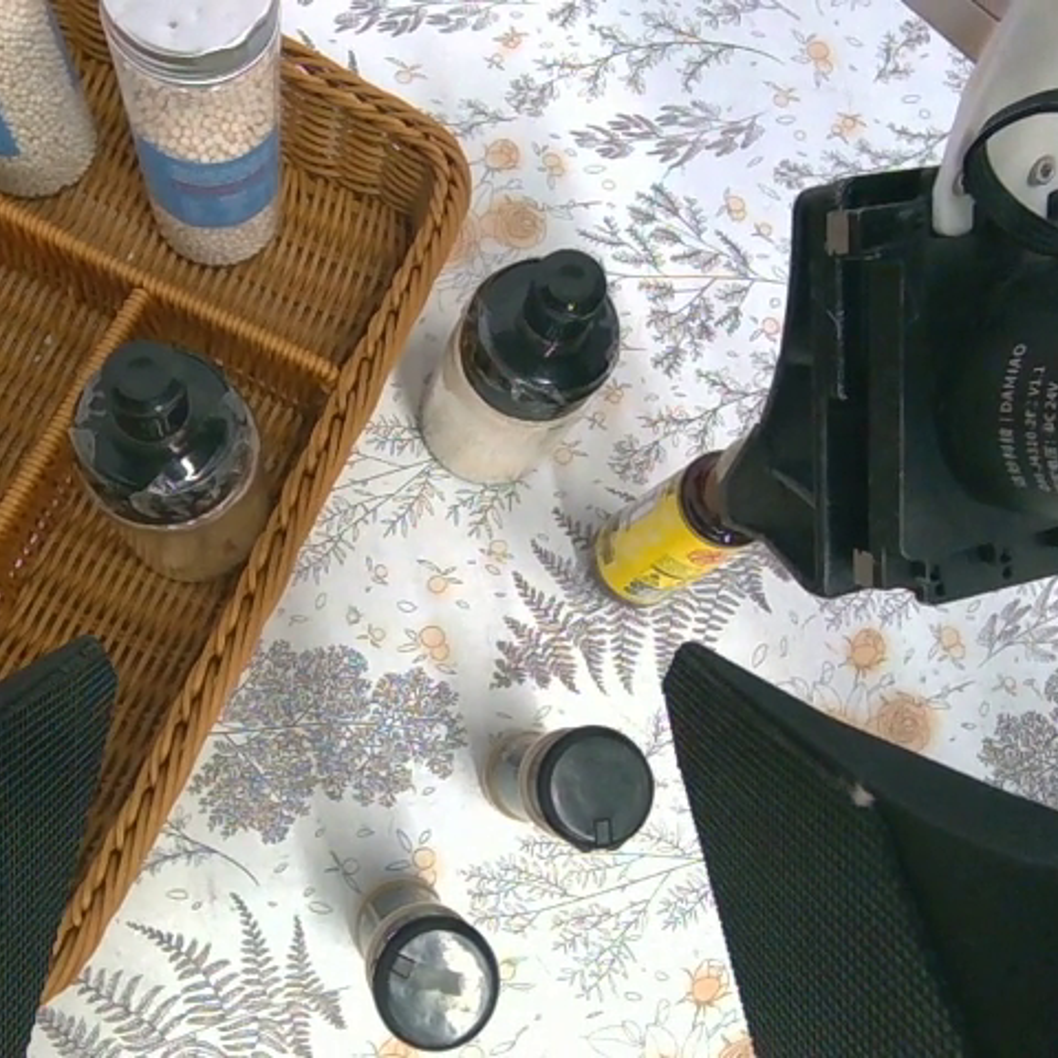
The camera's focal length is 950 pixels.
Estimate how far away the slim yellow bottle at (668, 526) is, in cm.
36.3
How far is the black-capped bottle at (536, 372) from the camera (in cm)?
35.0
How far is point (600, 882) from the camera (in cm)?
41.6
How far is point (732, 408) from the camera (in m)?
0.472
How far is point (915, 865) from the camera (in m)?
0.079
